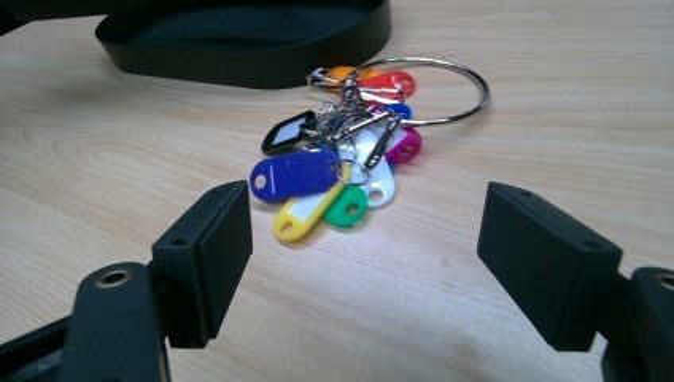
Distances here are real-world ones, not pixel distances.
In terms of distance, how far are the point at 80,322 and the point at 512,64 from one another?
0.817 feet

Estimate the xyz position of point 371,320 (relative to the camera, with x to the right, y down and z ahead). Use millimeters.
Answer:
(13, 48, 128)

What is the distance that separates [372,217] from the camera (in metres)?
0.16

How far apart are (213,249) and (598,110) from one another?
0.665 feet

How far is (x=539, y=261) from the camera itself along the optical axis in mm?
74

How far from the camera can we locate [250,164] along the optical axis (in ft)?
0.65

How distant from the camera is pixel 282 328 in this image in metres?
0.13

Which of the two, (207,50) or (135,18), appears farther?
(135,18)

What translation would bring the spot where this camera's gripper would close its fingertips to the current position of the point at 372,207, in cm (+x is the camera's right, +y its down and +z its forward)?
(0.8, 0.1, 5.0)

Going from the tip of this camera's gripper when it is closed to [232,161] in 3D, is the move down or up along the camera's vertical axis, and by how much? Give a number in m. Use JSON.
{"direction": "up", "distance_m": 0.024}

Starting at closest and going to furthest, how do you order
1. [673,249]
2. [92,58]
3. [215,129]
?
[673,249] → [215,129] → [92,58]

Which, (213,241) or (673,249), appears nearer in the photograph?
(213,241)

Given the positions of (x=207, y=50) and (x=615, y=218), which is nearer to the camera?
(x=615, y=218)

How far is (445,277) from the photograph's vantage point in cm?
13.4

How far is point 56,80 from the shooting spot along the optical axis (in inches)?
13.17

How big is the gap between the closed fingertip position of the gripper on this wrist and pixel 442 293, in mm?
48

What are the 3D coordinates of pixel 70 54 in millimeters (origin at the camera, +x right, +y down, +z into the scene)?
(-292, -149, 377)

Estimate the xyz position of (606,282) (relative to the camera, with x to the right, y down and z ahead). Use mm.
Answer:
(51, 17, 65)

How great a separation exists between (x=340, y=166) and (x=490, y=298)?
8.3cm

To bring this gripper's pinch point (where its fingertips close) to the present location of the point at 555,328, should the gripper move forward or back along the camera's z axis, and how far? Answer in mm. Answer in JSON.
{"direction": "back", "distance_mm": 42}

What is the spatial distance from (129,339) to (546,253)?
7.8 cm

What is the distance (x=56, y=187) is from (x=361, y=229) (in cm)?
20.1

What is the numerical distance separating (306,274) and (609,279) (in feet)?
0.34

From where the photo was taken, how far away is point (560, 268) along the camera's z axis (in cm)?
6.8

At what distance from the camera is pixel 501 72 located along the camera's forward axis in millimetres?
218

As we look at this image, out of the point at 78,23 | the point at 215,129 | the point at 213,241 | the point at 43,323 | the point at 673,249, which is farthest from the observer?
the point at 78,23

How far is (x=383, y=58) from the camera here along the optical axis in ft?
0.84
